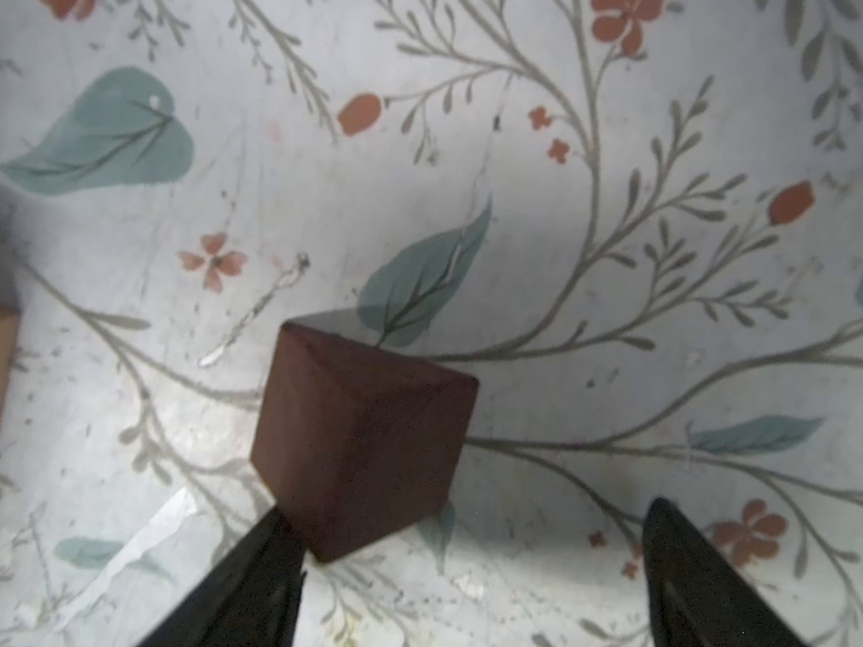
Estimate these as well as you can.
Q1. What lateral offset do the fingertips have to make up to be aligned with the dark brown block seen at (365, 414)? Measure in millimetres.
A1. 17 mm left

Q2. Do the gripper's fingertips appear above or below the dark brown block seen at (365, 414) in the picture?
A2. below

